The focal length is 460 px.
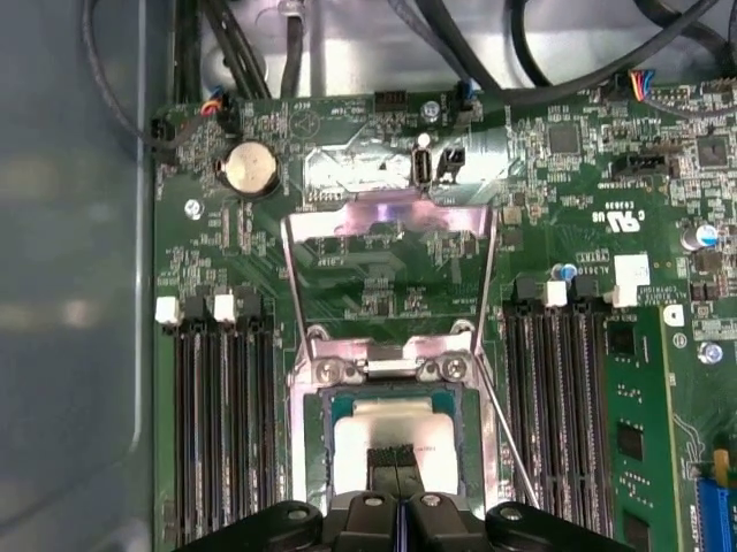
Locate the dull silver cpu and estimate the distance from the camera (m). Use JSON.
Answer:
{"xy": [365, 432], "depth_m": 0.162}

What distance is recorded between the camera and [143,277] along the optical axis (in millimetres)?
172

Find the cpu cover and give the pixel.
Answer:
[392,214]

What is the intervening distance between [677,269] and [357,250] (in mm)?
123

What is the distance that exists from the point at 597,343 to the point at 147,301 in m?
0.168

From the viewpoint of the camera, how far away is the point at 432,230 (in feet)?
0.570

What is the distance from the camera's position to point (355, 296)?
175 millimetres

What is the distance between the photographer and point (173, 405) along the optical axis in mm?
170

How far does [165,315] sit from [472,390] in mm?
113

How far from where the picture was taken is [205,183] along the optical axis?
0.591 ft

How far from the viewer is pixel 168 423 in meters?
0.170

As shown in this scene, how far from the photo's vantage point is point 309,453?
16.8 cm

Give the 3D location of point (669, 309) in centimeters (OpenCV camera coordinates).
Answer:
(11.6, 1.1, 17.3)

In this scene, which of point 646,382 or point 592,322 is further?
point 592,322

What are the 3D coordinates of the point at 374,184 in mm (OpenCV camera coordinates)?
(3, -38, 179)

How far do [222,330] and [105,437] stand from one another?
5.0cm

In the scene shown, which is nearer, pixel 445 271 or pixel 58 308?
pixel 58 308

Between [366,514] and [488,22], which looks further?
[488,22]

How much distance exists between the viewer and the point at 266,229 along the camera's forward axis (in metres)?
0.178
